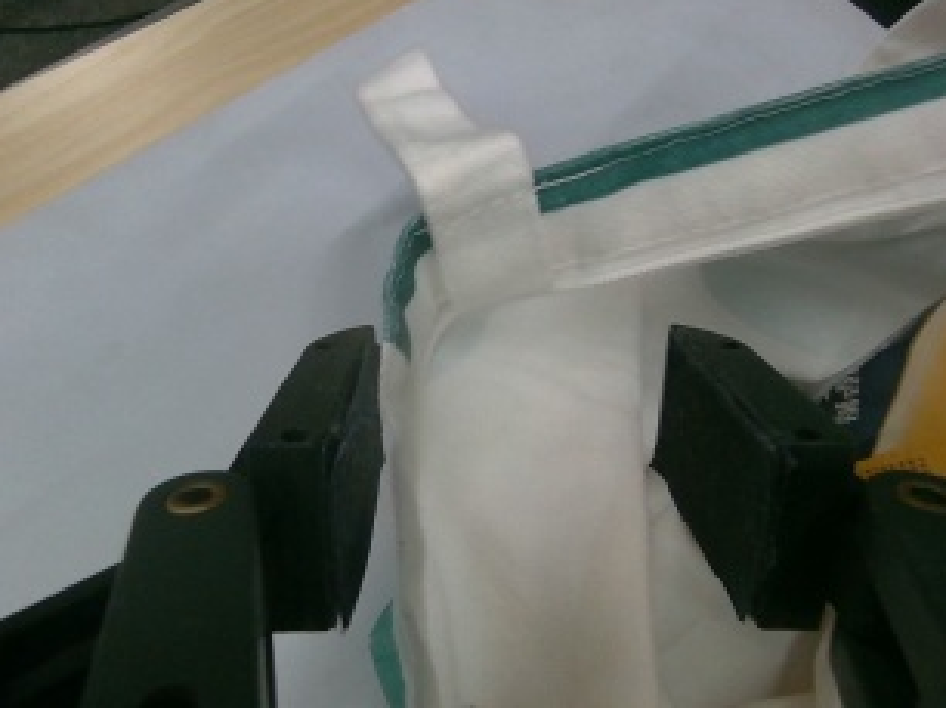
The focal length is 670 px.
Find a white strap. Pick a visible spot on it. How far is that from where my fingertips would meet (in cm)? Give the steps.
Where the fingertips would meet: pixel (514, 381), depth ≈ 11.4 cm
White strap: pixel (465, 159), depth ≈ 13.5 cm
Forward = object depth − fingertip depth = 13.5 − 11.4 = 2.1 cm
Right of the fingertips ≈ -0.8 cm
Down from the fingertips ≈ -4.3 cm
Total distance = √(forward² + right² + down²) = √(2.1² + (-0.8)² + (-4.3)²) = 4.9 cm
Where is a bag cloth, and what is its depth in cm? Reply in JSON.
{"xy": [777, 224], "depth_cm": 15.0}
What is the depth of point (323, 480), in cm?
7.2
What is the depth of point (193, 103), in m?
0.288
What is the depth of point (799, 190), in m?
0.148
